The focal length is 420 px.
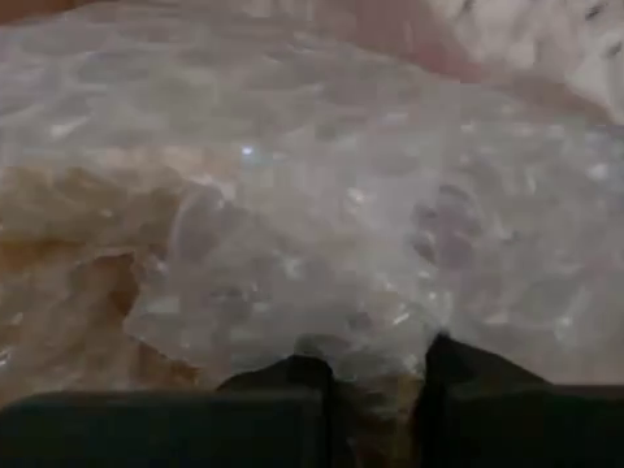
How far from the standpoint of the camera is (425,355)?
69 millimetres

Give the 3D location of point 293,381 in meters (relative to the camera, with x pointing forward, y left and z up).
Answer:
(0.059, 0.003, -0.021)

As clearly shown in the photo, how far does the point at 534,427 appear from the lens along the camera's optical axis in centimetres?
3.7

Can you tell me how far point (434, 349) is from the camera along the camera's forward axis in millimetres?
71

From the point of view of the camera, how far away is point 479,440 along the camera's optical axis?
0.150 ft

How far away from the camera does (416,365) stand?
6.7cm

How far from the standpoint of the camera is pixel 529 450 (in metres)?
0.038

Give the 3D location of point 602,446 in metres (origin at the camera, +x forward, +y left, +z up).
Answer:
(0.035, -0.025, -0.018)

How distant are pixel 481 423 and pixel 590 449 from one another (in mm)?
11

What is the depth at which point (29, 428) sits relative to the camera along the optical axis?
0.110 feet

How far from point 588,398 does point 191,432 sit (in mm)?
33

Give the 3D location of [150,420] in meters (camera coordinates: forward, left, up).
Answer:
(0.034, 0.013, -0.015)

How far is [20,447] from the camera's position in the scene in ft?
0.113

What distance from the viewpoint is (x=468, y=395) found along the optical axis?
4.6 cm

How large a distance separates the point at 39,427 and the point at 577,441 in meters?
0.044
